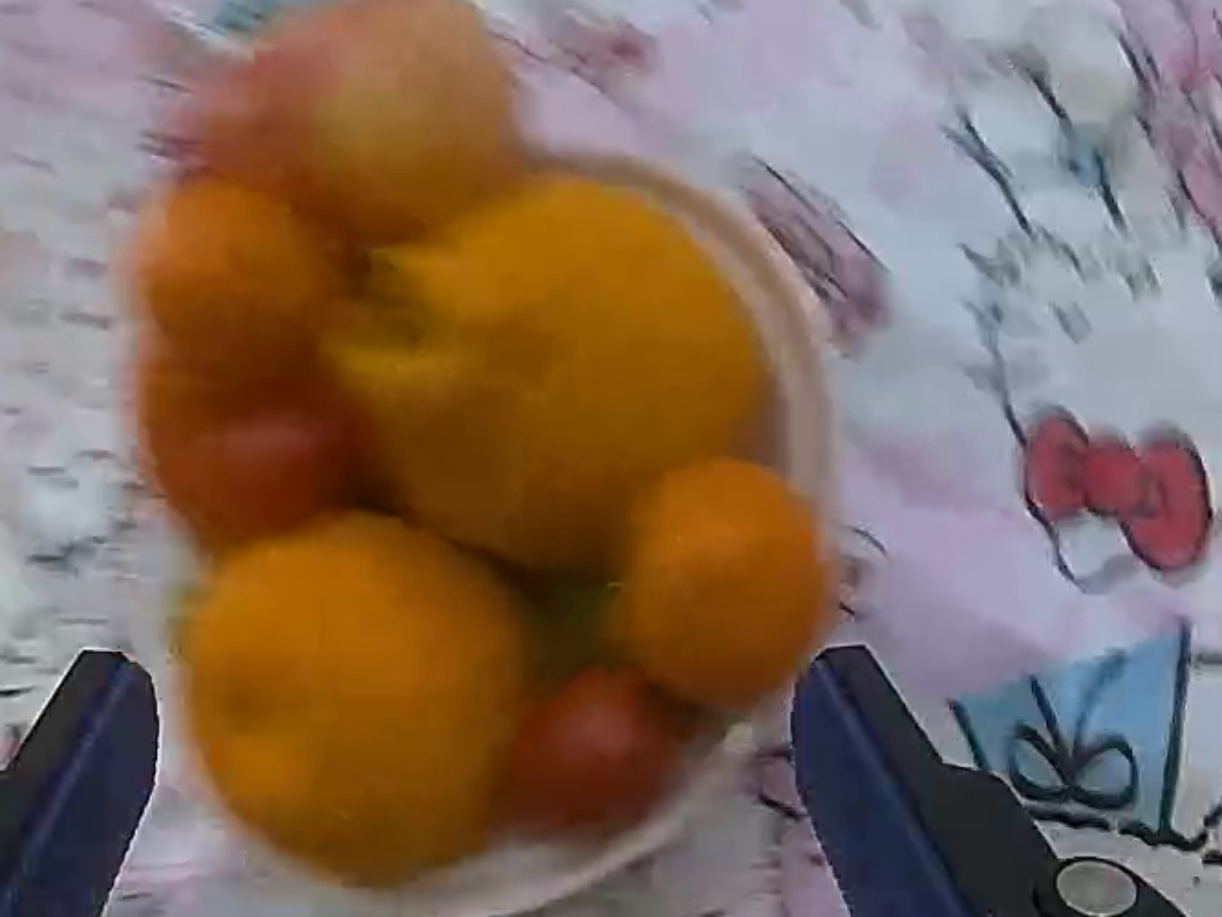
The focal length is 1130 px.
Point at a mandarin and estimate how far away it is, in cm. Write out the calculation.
Position in the image: (719, 560)
Endpoints: (695, 708), (758, 465)
Apparent size = sqrt((758 - 695)^2 + (708 - 465)^2) = 251 px
Actual size ≈ 4.6 cm
Distance from the camera = focal length * actual size / apparent size = 1130 * 4.6 / 251 = 20.7 cm
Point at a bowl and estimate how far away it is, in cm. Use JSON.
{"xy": [800, 332], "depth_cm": 23.6}
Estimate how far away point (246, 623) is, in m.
0.223
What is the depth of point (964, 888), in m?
0.074
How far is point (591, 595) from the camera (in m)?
0.233
